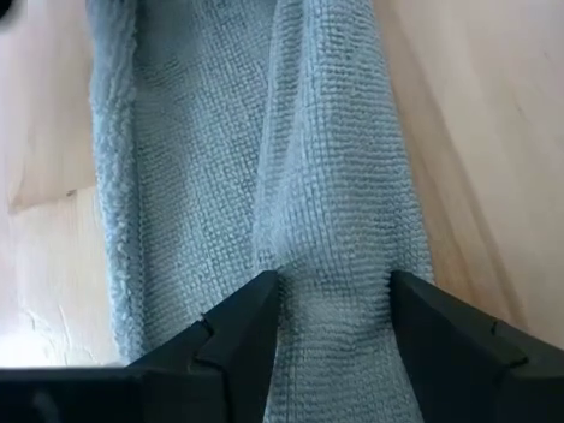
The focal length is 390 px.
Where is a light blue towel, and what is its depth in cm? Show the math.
Location: (253, 170)
Edge pixels: (104, 219), (418, 210)
Span in the image = sqrt((418 - 104)^2 + (219 - 210)^2) = 314 px
Physical span: about 10.1 cm
Depth = focal length * physical span / span in the image = 390 * 10.1 / 314 = 12.5 cm
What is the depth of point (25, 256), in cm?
15.0
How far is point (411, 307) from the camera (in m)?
0.090
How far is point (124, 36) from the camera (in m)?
0.137
